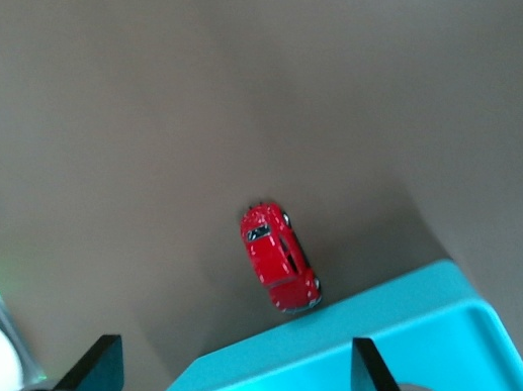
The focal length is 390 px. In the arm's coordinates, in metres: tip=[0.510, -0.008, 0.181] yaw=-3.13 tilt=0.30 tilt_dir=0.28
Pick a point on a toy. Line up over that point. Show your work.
Toy: pixel (279, 257)
Spot straight below the gripper: (311, 235)
Gap right in the image ≈ -0.022 m
Gap up in the image ≈ -0.016 m
Image right, in the arm's axes = (cos(yaw), sin(yaw)) = (cos(-3.13), sin(-3.13)) = (-1.000, -0.012)
Image up, in the arm's axes = (-sin(yaw), cos(yaw)) = (0.012, -1.000)
Move = gap right * image right + gap up * image up = -0.022 * (-1.000, -0.012) + (-0.016) * (0.012, -1.000) = (0.022, 0.016) m
New position = tip + move = (0.510, -0.008) + (0.022, 0.016) = (0.532, 0.008) m
Length of the move = sqrt(0.022^2 + 0.016^2) = 0.027 m
Lined up before the move (within 0.02 m)? 0.027 >= 0.02, so no
